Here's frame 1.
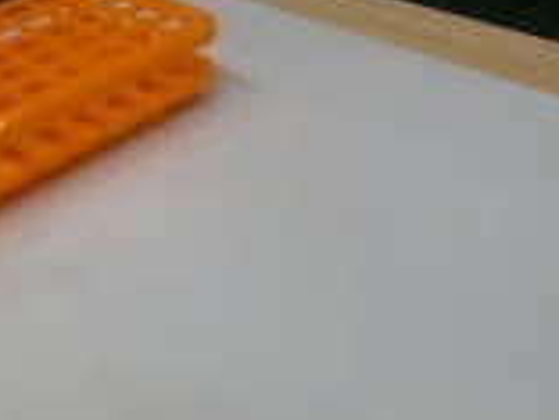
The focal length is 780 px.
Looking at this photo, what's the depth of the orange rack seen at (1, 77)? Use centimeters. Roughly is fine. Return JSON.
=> {"value_cm": 38}
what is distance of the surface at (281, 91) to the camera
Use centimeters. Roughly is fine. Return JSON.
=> {"value_cm": 45}
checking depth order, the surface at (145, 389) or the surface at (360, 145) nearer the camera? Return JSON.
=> {"value": "surface at (145, 389)"}
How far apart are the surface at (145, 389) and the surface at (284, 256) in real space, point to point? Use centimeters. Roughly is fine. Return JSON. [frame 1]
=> {"value_cm": 9}
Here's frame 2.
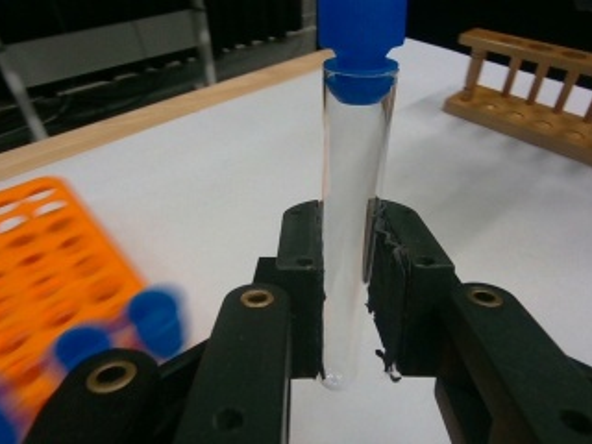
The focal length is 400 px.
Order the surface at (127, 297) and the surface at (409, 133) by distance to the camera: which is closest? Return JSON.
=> {"value": "surface at (127, 297)"}
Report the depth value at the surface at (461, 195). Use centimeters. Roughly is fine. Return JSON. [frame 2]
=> {"value_cm": 34}
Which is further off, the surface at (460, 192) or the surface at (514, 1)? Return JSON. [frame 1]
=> {"value": "surface at (514, 1)"}
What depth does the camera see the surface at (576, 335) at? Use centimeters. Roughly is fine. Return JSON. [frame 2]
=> {"value_cm": 24}
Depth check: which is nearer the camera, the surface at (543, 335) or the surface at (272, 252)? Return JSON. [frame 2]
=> {"value": "surface at (543, 335)"}
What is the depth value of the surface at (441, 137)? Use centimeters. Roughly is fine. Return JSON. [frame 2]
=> {"value_cm": 42}
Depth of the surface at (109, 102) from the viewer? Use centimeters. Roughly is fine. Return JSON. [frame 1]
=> {"value_cm": 40}
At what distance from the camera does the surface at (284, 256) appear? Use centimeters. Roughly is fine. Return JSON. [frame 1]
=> {"value_cm": 34}
